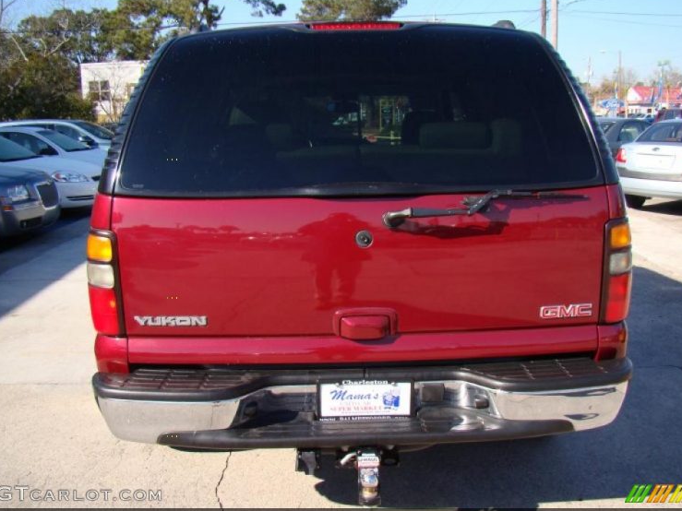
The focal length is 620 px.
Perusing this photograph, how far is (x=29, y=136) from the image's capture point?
40.0ft

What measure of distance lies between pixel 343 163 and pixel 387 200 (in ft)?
0.76

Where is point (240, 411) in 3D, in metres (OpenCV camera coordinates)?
(-0.37, 0.58, 2.33)

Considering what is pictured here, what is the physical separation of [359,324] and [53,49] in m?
41.9

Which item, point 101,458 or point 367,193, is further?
point 101,458

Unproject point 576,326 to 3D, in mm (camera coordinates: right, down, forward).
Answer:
(924, 277, 2426)

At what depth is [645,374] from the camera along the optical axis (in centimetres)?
423

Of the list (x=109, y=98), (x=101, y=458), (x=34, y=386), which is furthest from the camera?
(x=109, y=98)

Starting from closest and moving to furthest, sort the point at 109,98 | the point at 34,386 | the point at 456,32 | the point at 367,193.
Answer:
the point at 367,193 < the point at 456,32 < the point at 34,386 < the point at 109,98

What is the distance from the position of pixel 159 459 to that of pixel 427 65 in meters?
2.40

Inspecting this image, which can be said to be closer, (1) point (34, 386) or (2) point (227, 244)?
(2) point (227, 244)

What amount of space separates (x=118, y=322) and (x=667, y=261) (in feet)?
21.9

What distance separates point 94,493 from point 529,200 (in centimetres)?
244

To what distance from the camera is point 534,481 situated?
3055mm

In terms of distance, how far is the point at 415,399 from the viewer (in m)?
2.39

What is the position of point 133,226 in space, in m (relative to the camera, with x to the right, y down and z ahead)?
(-0.76, -0.11, 2.30)

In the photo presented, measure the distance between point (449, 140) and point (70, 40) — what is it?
45.6 m

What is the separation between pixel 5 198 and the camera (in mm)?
7984

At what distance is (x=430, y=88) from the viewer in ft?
8.80

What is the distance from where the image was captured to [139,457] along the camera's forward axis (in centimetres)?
332

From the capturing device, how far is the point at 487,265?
7.65 feet

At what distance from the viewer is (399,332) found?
2.38 metres

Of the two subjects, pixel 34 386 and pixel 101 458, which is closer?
pixel 101 458
